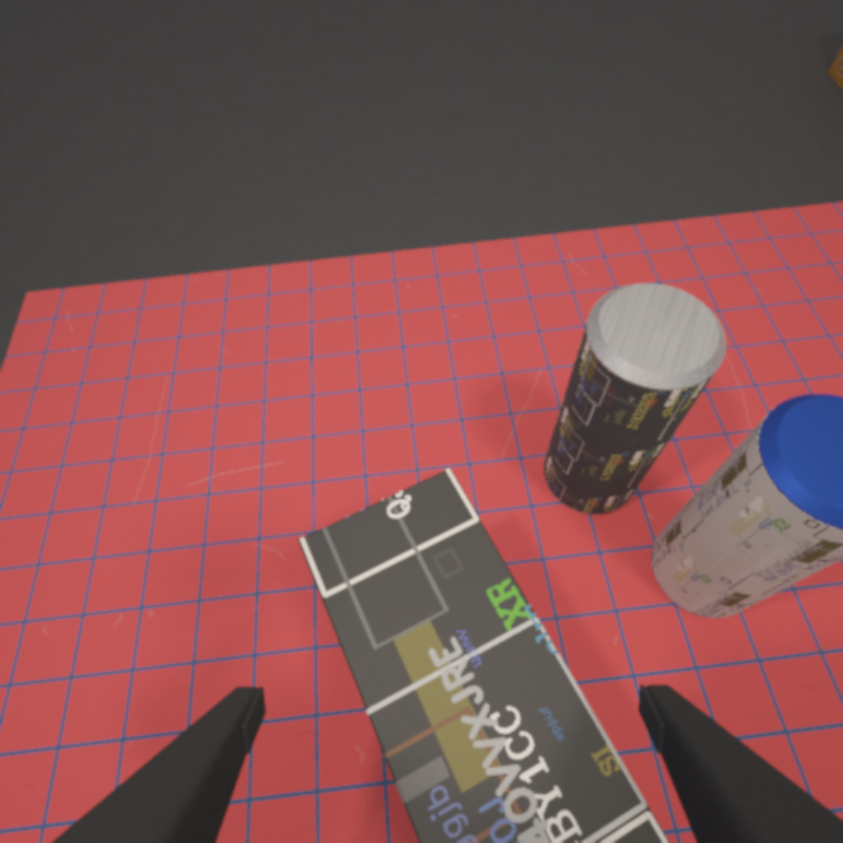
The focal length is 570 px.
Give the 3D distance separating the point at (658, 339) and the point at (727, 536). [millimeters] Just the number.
83
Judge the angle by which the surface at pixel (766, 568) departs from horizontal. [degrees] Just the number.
90
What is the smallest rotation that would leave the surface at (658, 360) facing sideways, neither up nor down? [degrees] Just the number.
90
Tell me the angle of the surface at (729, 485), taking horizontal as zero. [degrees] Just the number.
90
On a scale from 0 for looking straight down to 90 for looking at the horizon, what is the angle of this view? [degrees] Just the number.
31
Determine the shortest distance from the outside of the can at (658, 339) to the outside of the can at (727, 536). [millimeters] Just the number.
23
